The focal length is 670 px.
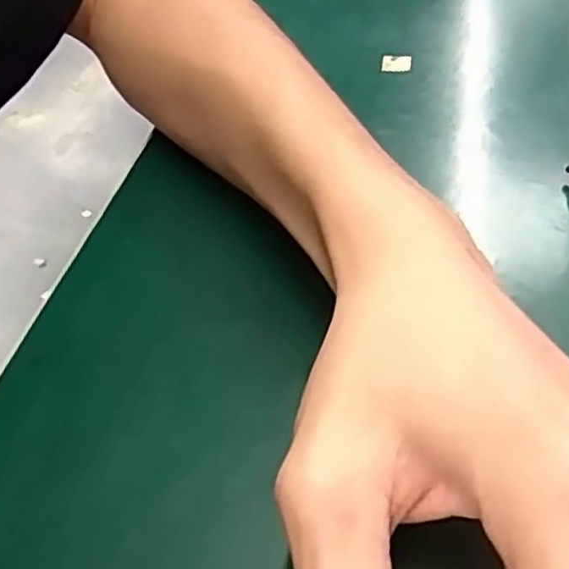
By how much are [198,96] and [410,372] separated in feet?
0.537

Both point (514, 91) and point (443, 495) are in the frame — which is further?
point (514, 91)

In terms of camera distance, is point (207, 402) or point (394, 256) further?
point (207, 402)

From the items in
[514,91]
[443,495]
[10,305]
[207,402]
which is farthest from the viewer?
[10,305]

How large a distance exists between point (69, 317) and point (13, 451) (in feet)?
0.178

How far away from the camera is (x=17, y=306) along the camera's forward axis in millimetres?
1335

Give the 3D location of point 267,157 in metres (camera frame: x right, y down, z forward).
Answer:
(-0.006, -0.045, 0.236)

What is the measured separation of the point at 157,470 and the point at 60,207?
1335 mm

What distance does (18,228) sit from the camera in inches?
56.84

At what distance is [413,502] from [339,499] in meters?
0.018

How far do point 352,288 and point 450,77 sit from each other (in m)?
0.195

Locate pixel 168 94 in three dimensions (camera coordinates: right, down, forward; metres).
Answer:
(-0.050, -0.083, 0.291)

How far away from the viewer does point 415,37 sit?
36.2 centimetres

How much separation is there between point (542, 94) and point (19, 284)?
1045mm

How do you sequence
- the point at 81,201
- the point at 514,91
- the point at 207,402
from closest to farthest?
the point at 207,402, the point at 514,91, the point at 81,201

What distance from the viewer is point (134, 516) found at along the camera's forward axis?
0.678 ft

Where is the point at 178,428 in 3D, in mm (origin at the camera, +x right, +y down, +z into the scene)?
(-33, 45, 224)

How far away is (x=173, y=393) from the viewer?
0.233m

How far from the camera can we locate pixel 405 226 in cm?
19.5

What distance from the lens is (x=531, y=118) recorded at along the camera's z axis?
2.319ft

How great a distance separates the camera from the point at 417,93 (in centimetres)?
32.9

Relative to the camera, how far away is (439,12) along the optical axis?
1.268 ft
